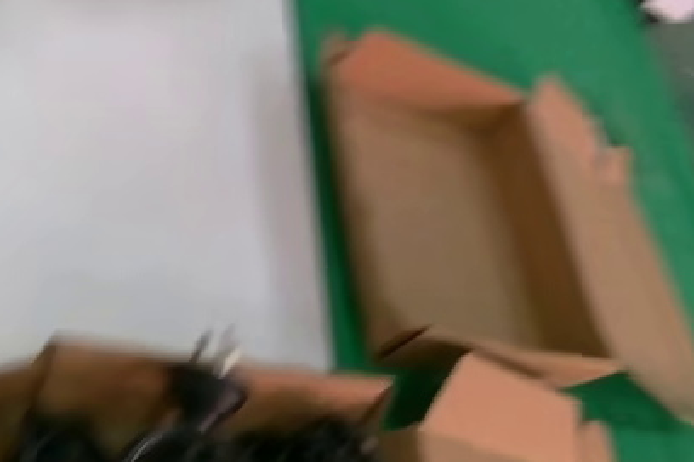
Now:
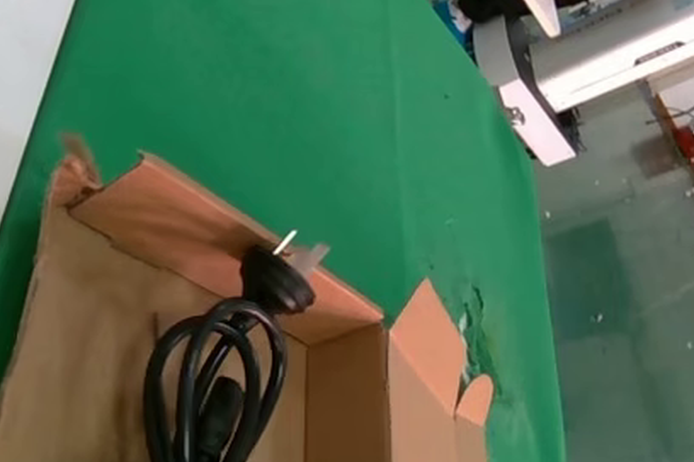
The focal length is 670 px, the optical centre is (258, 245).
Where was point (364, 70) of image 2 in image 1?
out of view
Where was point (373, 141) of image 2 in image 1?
[486, 11]
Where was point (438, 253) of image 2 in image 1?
[559, 77]
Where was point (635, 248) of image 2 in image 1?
out of view
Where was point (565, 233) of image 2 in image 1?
out of view
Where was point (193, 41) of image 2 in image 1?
out of view
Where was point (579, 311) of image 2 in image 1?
out of view
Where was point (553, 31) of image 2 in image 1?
out of view
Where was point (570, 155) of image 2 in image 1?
out of view
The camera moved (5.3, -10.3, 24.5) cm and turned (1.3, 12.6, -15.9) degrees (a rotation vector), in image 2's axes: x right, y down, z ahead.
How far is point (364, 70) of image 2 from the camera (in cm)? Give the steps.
Match in image 1: out of view, so can't triangulate
Depth: about 56.8 cm
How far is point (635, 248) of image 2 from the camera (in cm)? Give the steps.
Match in image 1: out of view, so can't triangulate
Depth: about 475.3 cm
